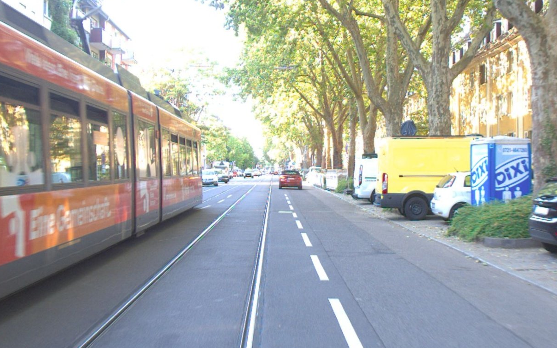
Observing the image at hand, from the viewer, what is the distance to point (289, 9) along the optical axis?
40.7 meters

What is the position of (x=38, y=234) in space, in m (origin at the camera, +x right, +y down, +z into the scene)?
(-2.67, 0.64, 8.33)

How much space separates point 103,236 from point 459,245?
288 inches

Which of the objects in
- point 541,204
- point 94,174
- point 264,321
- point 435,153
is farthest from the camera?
point 435,153

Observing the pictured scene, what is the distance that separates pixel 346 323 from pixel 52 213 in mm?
3769

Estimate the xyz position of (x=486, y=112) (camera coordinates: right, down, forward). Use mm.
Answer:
(16817, -4753, 59822)

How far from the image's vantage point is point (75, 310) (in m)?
8.41

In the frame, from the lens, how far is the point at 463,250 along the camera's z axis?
14.4 metres

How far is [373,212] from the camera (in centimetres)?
2747

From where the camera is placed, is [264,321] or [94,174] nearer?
[264,321]

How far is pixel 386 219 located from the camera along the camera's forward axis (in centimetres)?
2372

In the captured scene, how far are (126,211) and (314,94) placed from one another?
205ft

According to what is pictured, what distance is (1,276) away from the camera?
24.1ft

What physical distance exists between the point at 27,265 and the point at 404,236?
11.1 meters

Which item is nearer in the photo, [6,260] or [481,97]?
[6,260]

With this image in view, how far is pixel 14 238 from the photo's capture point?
7.59m

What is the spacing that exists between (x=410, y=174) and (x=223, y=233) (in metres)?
7.50

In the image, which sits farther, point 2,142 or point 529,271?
point 529,271

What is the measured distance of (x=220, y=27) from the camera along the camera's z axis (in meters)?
39.9

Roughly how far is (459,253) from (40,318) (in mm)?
8718

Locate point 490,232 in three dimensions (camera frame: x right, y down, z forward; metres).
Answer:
(4.33, 1.15, 15.11)

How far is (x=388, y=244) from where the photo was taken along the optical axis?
15.7 metres

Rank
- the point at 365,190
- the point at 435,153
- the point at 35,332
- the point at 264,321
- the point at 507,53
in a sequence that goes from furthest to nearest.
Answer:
the point at 507,53 → the point at 365,190 → the point at 435,153 → the point at 264,321 → the point at 35,332
